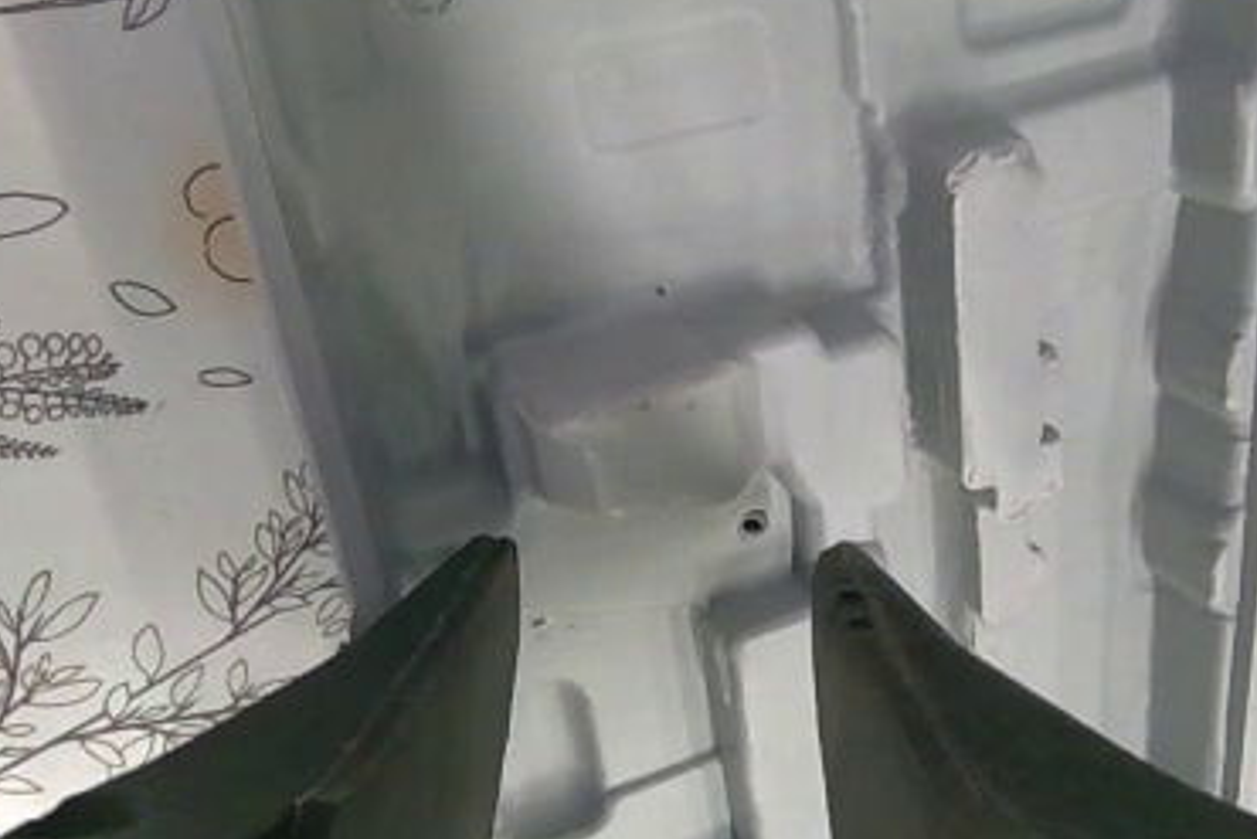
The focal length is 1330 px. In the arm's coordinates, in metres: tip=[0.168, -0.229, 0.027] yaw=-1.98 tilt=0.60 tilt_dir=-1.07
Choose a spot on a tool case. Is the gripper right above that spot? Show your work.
Tool case: at (806, 103)
Going straight down, the gripper lands at: (640, 545)
Error right in the image: about 0.021 m
Error up in the image: about 0.049 m
Image right, in the arm's axes = (cos(yaw), sin(yaw)) = (cos(-1.98), sin(-1.98)) = (-0.398, -0.917)
Image up, in the arm's axes = (-sin(yaw), cos(yaw)) = (0.917, -0.398)
Move = error right * image right + error up * image up = 0.021 * (-0.398, -0.917) + 0.049 * (0.917, -0.398) = (0.037, -0.039) m
New position = tip + move = (0.168, -0.229) + (0.037, -0.039) = (0.205, -0.268) m
Distance to move = sqrt(0.037^2 + (-0.039)^2) = 0.054 m
Lined up (within 0.02 m)? 0.054 >= 0.02, so no
